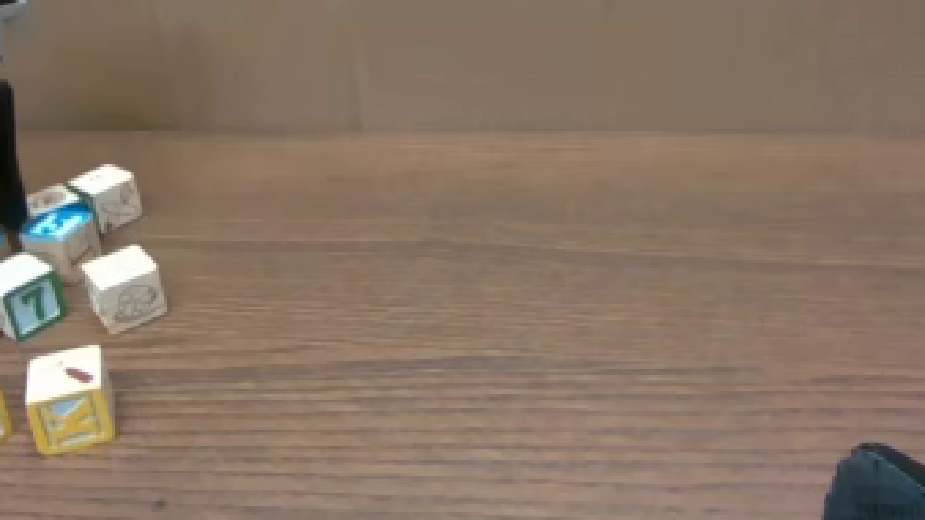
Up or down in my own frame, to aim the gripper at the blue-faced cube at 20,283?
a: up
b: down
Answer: b
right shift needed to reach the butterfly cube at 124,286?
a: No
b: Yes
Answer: a
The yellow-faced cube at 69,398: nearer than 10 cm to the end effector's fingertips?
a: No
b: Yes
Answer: a
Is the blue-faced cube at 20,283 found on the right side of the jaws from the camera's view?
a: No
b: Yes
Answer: a
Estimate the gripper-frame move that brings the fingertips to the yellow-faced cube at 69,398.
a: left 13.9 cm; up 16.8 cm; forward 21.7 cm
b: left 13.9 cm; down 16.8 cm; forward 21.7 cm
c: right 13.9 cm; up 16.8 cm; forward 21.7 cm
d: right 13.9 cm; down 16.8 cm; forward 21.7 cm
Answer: b
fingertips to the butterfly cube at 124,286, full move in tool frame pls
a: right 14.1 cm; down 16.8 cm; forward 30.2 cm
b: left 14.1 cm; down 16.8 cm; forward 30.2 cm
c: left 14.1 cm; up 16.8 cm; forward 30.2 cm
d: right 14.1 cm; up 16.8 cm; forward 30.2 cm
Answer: b
